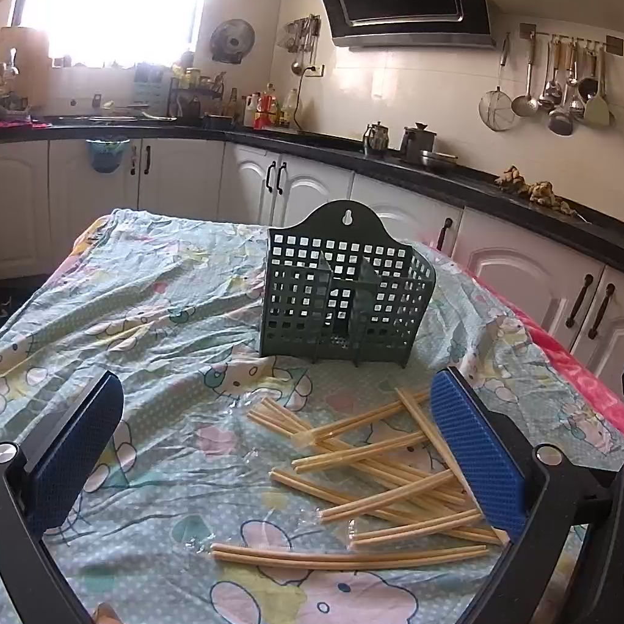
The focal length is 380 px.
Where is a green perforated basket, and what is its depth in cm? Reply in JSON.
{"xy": [347, 291], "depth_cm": 38.4}
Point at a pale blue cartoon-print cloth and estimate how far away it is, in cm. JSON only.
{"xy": [154, 300], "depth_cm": 46.8}
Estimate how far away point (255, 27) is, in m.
2.05
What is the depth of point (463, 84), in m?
1.25
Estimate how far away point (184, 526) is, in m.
0.20
